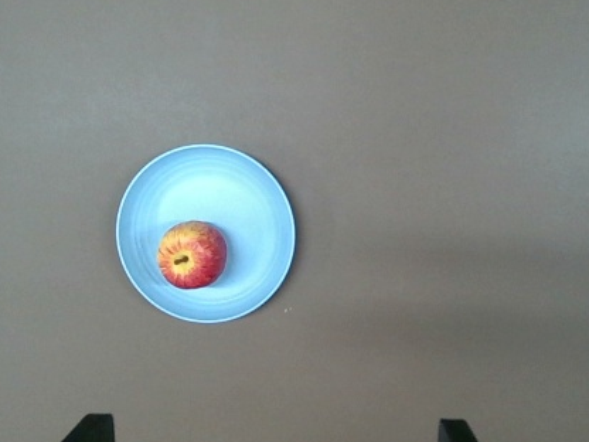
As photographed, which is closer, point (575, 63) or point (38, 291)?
point (575, 63)

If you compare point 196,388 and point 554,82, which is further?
point 196,388

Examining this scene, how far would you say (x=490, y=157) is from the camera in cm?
61.4

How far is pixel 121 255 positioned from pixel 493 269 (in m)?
0.42

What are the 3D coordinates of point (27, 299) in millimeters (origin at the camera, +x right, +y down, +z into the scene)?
(-315, 93, 651)

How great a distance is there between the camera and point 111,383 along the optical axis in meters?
0.66

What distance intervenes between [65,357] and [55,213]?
0.17m

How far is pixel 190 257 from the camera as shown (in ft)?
1.90

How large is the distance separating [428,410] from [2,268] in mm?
531

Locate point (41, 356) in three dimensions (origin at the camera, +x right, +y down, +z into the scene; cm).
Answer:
(-30.2, 16.2, 65.7)

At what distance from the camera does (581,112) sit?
1.987 ft

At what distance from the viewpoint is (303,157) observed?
623mm

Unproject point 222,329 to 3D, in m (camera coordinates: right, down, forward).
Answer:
(-0.084, 0.128, 0.645)

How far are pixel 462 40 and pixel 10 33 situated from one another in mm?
501

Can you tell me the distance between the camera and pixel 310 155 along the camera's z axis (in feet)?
2.04

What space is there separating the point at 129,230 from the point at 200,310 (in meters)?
0.12

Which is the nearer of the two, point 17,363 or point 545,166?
point 545,166

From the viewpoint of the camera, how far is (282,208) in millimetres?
612

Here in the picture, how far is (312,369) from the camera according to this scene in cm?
64.5

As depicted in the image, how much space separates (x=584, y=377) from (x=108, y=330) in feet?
1.86

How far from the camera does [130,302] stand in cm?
64.6
